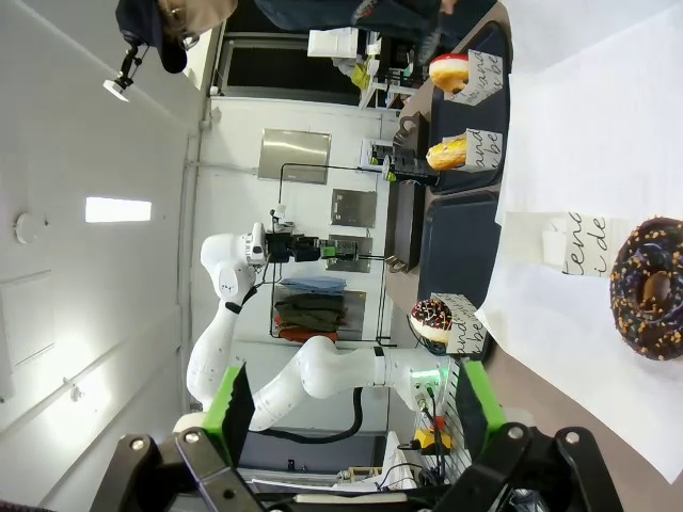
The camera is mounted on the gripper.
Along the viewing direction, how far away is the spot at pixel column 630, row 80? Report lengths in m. 0.210 m
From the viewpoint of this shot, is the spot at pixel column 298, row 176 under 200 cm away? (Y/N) N
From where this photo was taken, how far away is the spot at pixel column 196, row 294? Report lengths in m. 3.869 m
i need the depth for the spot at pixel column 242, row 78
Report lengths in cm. 348.7 cm
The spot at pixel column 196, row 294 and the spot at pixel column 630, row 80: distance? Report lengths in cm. 404.4 cm
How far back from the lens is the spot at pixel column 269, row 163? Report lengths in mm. 3589 mm
